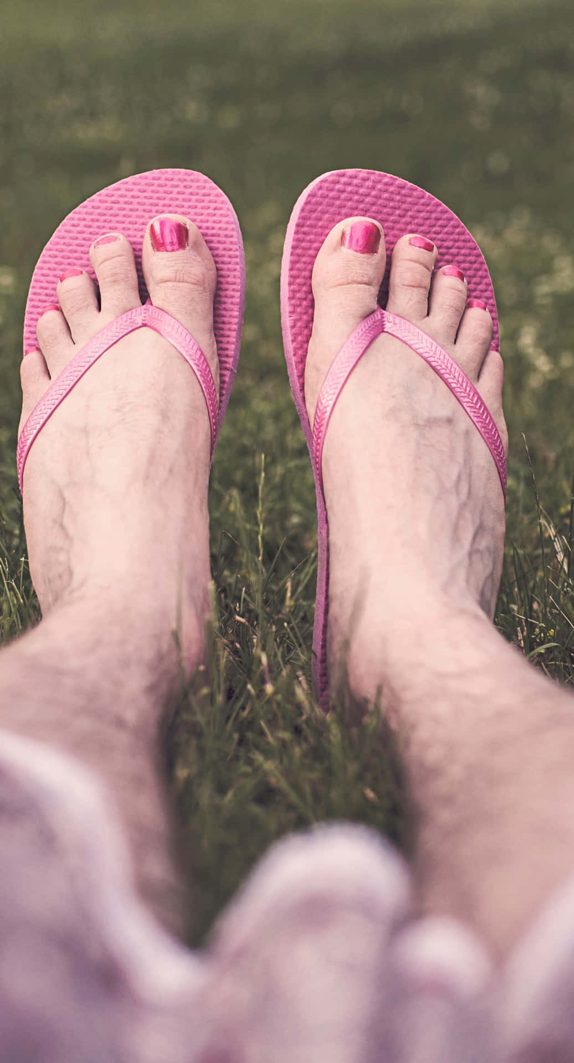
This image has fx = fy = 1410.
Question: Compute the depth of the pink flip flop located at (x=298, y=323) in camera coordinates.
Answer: 62.7 cm

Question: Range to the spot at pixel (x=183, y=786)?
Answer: 43.7 cm

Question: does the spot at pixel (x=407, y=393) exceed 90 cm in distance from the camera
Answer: no

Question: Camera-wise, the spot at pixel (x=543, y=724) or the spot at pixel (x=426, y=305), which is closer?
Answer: the spot at pixel (x=543, y=724)

